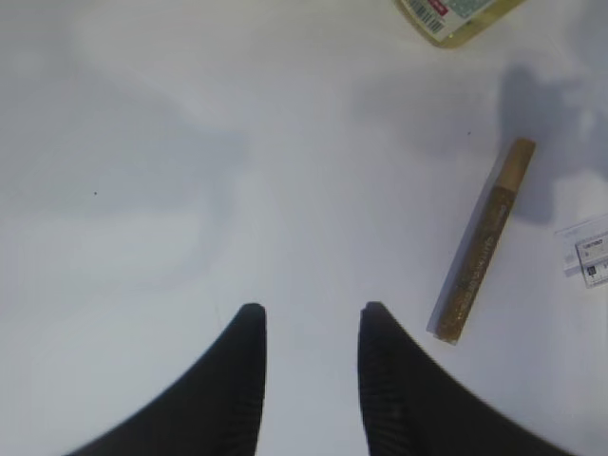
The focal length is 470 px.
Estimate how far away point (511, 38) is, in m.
0.285
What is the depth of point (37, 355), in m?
0.268
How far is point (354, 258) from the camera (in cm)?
28.3
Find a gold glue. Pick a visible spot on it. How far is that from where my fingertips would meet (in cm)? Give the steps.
Where the fingertips would meet: at (312, 335), depth ~ 12.0 cm
Gold glue: at (483, 238), depth ~ 28.0 cm
Forward = object depth - fingertip depth = 28.0 - 12.0 = 16.0 cm
Right of the fingertips ~ 10.4 cm
Down from the fingertips ~ -1.6 cm
Total distance = sqrt(forward**2 + right**2 + down**2) = sqrt(16.0**2 + 10.4**2 + (-1.6)**2) = 19.1 cm
